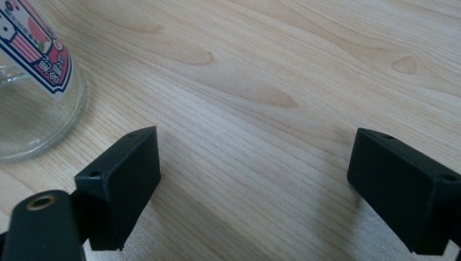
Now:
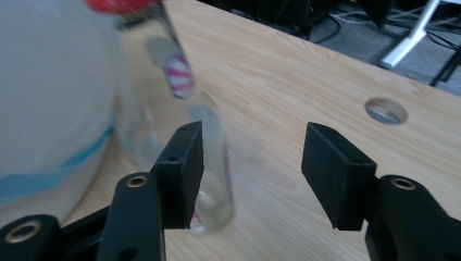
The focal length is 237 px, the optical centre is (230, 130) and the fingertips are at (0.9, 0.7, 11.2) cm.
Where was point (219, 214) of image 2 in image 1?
[56, 122]
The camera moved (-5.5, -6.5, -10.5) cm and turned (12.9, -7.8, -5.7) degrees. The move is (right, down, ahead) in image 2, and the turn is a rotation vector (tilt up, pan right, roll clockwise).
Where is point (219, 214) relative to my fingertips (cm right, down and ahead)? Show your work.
Same point in image 1: (56, 122)
Lens distortion: small
Without the rotation = (56, 122) rotated by (-12.9, 7.8, 5.7) degrees = (99, 160)
Disparity in x = 99 - 219 = -120 px
Pixels from centre = 99 - 230 = -131 px
Depth = (focal length · move right - pixels from centre · move ahead) / disparity = (237 · (-5.5) - (-131) · (-10.5)) / (-120) = (-1303.5 - 1375.5) / (-120) = -2679 / (-120) = 22.3 cm
Right of the camera = (x - centre x) · depth / focal length = (219 - 230) · 22.3 / 237 = -1.0 cm
Down from the camera = (y - centre y) · depth / focal length = (214 - 130) · 22.3 / 237 = 7.9 cm
From the fingertips = (right, down, depth) - fingertips = (-1.0, 7.9, 22.3) - (0.9, 0.7, 11.2) = (-1.9, 7.2, 11.1) cm
If I closed now, would that point be between the fingertips? no
